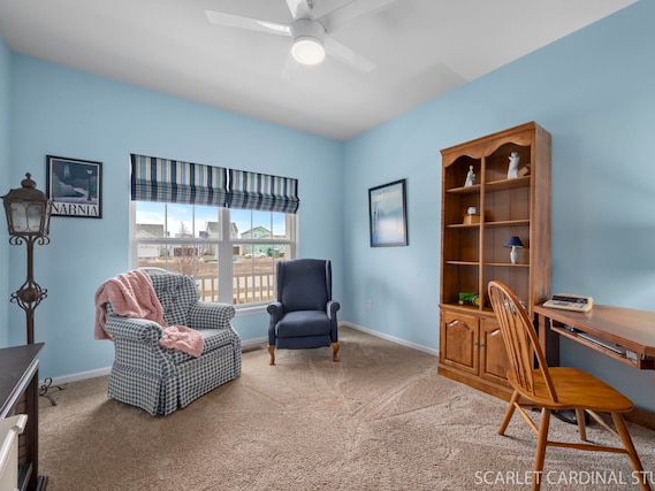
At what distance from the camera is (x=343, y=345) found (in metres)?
3.49

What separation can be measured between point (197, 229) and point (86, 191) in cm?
98

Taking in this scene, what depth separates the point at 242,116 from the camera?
11.8 ft

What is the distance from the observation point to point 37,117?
2.60 metres

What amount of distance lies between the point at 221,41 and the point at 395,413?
2963 mm

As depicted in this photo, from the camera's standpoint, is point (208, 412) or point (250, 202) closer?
point (208, 412)

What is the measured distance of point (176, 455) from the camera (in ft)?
5.58

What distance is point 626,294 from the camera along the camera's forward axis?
1.87 meters

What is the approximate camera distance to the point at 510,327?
4.88 ft

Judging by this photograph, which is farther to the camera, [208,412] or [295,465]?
[208,412]

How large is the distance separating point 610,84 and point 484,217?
1167 mm

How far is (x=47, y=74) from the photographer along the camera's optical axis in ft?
8.65

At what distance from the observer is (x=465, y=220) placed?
2.58 metres

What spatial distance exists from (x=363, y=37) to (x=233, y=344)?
104 inches

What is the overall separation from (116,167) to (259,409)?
2.50m

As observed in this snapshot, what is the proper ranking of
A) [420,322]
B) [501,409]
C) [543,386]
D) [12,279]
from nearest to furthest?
[543,386], [501,409], [12,279], [420,322]

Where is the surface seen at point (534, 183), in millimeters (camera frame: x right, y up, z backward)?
(1451, 434, -2040)

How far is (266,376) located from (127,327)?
115cm

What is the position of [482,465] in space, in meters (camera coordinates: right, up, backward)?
(0.81, -1.15, -1.54)

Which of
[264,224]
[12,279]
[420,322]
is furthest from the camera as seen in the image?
[264,224]

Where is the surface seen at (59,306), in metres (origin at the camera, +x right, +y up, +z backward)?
(-2.24, -0.51, -2.67)

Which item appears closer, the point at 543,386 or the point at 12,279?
the point at 543,386

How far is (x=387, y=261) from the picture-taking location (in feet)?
12.2
